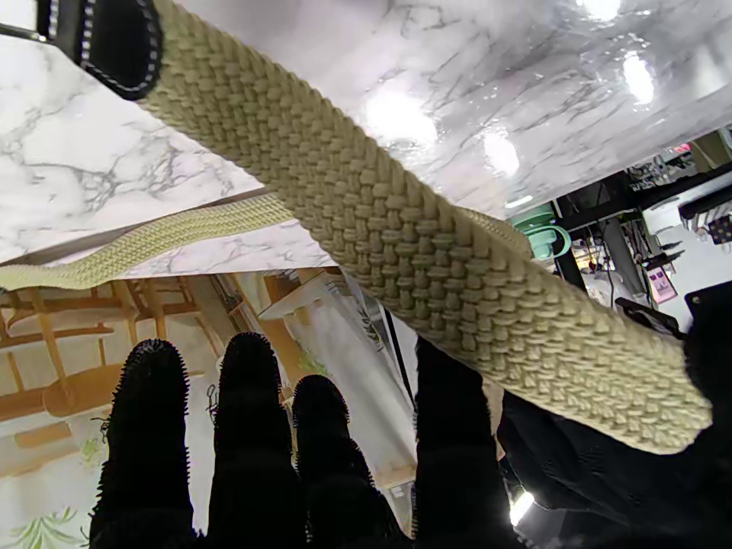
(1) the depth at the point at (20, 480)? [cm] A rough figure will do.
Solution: 46 cm.
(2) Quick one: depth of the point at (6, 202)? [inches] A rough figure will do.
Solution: 10 in.
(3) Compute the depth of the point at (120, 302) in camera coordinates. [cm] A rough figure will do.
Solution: 66 cm.
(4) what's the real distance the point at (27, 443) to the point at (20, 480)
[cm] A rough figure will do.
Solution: 4 cm.
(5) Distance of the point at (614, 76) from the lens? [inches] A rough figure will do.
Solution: 14 in.
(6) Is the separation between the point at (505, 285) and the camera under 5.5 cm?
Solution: No.
